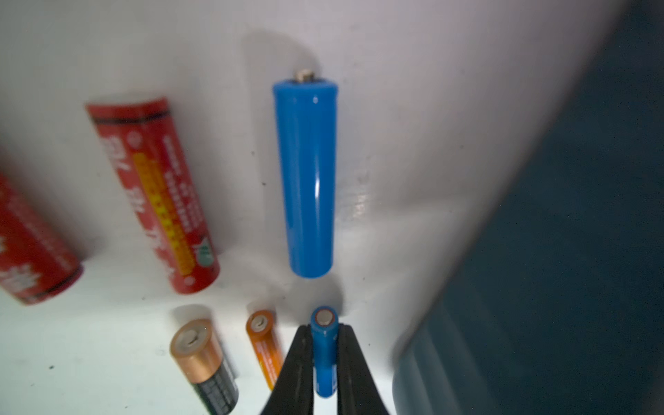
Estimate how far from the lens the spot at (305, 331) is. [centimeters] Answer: Close to 8.8 centimeters.
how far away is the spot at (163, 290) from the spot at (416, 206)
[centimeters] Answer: It comes to 9.1 centimeters.
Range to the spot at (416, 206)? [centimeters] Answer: About 7.8 centimeters.
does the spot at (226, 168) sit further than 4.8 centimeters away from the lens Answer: Yes
